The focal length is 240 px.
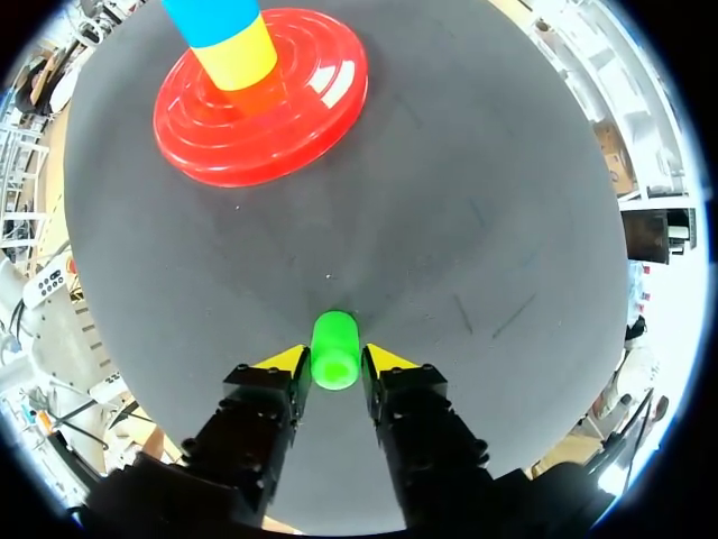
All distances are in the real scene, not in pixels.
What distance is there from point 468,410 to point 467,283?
4.89 inches

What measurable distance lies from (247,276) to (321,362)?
8.4cm

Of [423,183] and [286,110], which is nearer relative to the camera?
[286,110]

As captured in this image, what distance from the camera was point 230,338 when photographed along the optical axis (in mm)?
153

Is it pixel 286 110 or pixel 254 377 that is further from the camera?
pixel 286 110

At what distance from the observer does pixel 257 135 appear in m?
0.120

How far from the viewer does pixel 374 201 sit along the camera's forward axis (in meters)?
0.148

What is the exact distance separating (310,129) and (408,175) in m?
0.071

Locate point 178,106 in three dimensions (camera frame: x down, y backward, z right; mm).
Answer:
(-115, -113, -122)

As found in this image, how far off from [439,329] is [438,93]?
0.599 feet

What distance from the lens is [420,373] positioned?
7.9 cm

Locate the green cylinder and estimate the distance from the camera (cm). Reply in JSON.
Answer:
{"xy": [334, 350], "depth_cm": 9.8}

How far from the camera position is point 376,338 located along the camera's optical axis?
156 millimetres

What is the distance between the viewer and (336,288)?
0.499ft

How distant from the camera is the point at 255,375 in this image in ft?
0.243

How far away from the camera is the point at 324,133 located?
0.126 m

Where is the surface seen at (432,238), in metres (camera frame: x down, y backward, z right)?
(-0.016, -0.151, 0.059)
